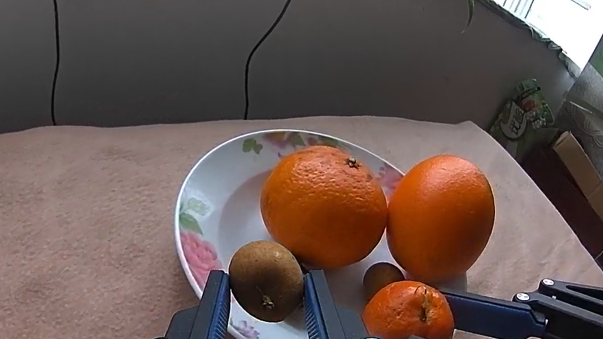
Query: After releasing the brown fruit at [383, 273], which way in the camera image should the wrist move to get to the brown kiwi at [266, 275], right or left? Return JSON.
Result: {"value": "left"}
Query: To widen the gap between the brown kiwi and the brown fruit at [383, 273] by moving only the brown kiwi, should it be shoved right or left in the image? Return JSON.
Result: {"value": "left"}
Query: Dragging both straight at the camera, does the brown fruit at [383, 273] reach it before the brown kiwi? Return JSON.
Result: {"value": "no"}
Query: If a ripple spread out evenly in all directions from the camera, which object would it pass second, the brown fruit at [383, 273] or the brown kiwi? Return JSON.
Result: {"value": "the brown fruit"}
